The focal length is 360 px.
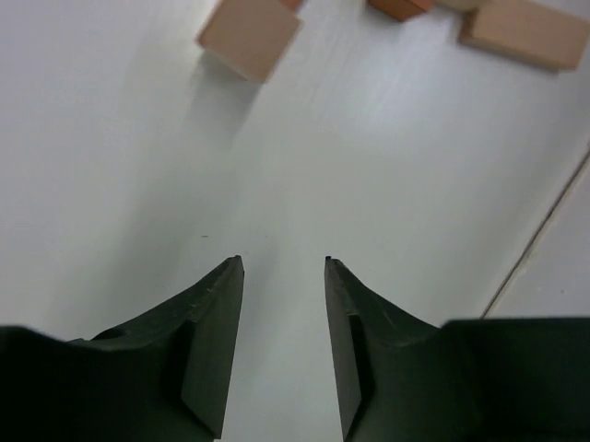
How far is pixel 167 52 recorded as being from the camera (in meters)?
0.205

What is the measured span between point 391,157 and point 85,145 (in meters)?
0.196

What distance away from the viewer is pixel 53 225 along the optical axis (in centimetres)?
22.1

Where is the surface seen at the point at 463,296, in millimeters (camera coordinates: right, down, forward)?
(142, 64, 310)

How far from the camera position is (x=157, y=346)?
6.0 cm

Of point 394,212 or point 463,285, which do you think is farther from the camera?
point 463,285

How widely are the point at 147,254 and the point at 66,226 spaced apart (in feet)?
0.164

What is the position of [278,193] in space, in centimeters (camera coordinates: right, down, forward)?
(-1.3, -1.9, 24.6)

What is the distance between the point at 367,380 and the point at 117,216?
211 millimetres

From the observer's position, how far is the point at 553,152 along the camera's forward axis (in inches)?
11.16

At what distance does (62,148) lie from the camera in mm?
209

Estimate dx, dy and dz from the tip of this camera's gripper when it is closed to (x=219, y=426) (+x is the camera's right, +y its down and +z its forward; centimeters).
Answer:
(-1.7, 4.3, -4.1)

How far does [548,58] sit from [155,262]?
299 millimetres

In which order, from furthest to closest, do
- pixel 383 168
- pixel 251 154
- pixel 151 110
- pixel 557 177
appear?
pixel 557 177, pixel 383 168, pixel 251 154, pixel 151 110

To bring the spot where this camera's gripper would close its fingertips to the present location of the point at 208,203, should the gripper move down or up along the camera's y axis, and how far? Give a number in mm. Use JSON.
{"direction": "up", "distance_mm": 30}

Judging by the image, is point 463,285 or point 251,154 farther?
point 463,285

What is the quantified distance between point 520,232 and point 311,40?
231 mm

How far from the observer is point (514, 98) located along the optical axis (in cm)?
26.1

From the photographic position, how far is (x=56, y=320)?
240mm

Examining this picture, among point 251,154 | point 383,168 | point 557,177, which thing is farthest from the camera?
point 557,177

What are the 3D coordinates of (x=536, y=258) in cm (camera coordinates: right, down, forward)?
(20.5, 3.2, 30.8)

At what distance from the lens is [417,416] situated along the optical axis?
47 mm

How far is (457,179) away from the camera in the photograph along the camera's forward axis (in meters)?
0.272

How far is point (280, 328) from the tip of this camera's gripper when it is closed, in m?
0.146

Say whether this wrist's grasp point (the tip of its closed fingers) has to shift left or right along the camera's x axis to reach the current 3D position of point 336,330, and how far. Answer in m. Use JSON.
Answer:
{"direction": "right", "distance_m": 0.018}

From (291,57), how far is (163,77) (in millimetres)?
77

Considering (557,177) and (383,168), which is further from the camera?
(557,177)
